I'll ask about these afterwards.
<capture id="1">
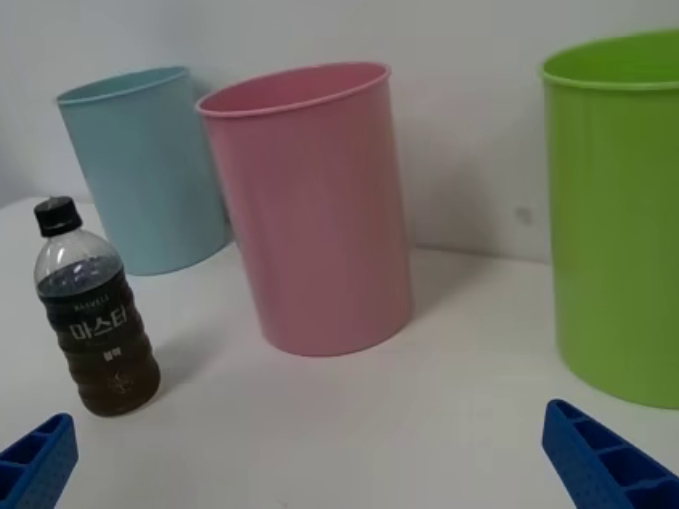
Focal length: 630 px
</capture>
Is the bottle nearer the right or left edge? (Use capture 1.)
Left.
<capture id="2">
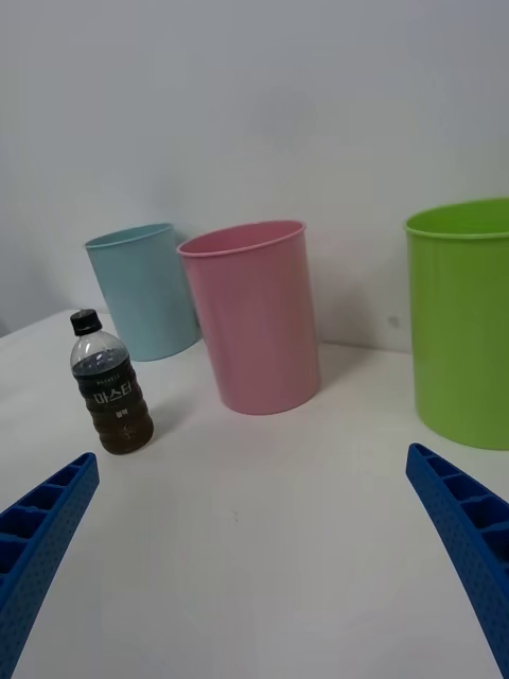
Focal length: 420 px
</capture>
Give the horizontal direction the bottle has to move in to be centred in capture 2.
Right.
